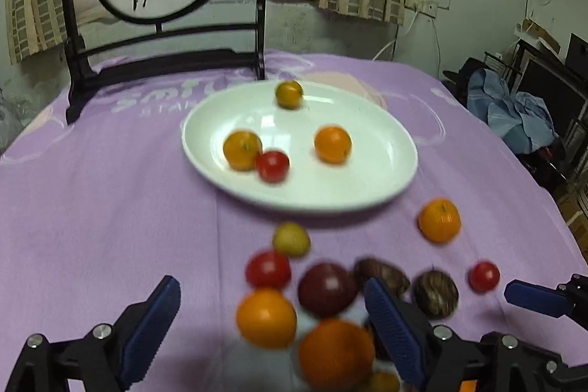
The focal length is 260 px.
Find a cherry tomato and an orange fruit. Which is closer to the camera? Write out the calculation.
Cherry tomato: at (267, 268), depth: about 16.4 cm
Orange fruit: at (336, 353), depth: about 12.1 cm
Comparison: 12.1 < 16.4
Answer: orange fruit
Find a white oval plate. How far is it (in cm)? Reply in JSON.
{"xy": [379, 169], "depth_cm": 26.4}
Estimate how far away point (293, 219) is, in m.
0.220
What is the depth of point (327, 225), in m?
0.219
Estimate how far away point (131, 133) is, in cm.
29.7
